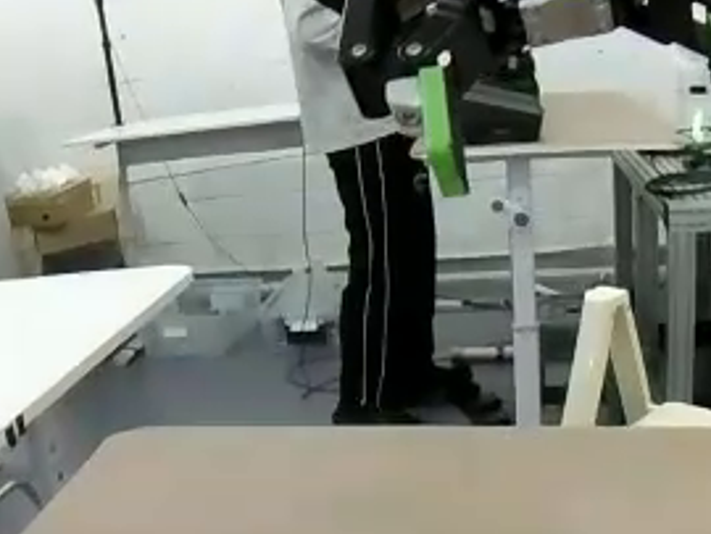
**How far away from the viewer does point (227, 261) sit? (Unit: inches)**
165 inches

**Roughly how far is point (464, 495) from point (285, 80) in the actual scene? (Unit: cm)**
362 centimeters

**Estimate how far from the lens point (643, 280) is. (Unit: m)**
2.72 meters

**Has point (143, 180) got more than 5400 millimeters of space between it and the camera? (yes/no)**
no

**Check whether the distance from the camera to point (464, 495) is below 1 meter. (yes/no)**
yes

